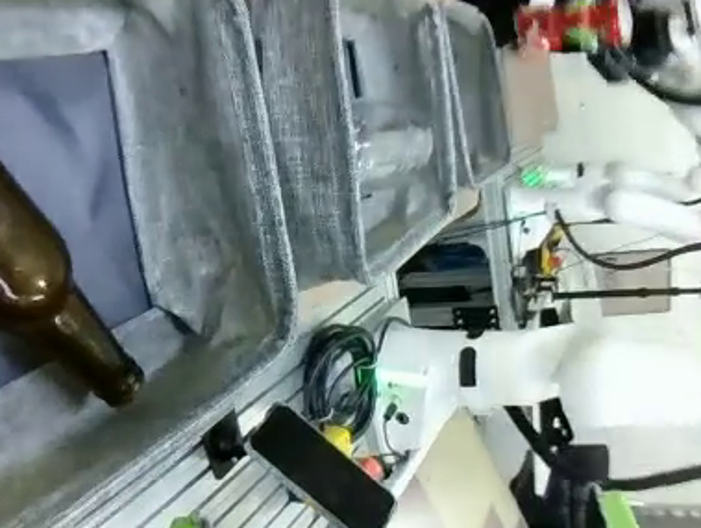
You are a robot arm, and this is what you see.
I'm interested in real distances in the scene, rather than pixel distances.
Q1. Tell me how far it is between the point at (95,136) and the point at (679,495).
A1. 4009 millimetres

Q2. Along the viewing direction, how far away is the point at (176,175)?
A2. 389 millimetres

Q3. What's the extra depth of the point at (679,495) beyond the point at (676,34)?
A3. 2767 millimetres

Q4. Estimate the distance between the camera and the point at (132,217).
A4. 378 millimetres

Q5. Which is more close to camera, the point at (95,136) or the point at (685,314)?
A5. The point at (95,136)

Q6. What is the depth value of the point at (546,238)?
A6. 2152 millimetres

